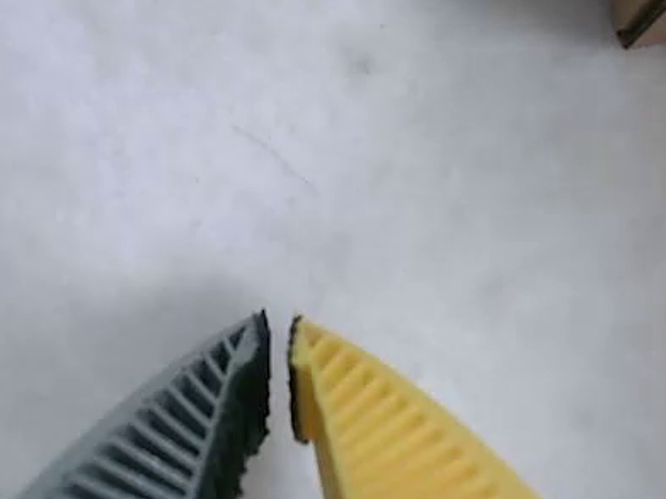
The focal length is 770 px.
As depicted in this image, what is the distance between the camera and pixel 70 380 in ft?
0.595

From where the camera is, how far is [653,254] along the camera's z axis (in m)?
0.167

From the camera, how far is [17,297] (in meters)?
0.185

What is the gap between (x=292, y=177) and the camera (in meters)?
0.179

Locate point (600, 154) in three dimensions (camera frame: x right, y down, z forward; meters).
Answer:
(0.059, -0.021, 0.170)

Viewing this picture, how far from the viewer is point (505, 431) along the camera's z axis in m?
0.167

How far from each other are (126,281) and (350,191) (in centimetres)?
5.7

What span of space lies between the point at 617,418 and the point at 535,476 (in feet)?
0.069

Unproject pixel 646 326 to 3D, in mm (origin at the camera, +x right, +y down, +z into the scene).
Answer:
(67, 16, 166)

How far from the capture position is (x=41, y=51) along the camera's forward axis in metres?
0.190

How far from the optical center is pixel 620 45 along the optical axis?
0.563ft

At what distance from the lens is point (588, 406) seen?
6.52 inches

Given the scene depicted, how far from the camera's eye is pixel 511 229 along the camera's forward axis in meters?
0.171

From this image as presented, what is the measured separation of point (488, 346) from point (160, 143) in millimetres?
90

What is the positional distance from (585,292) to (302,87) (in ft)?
0.259

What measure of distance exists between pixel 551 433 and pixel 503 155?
2.40 inches

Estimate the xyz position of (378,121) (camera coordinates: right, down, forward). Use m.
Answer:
(0.011, -0.030, 0.177)
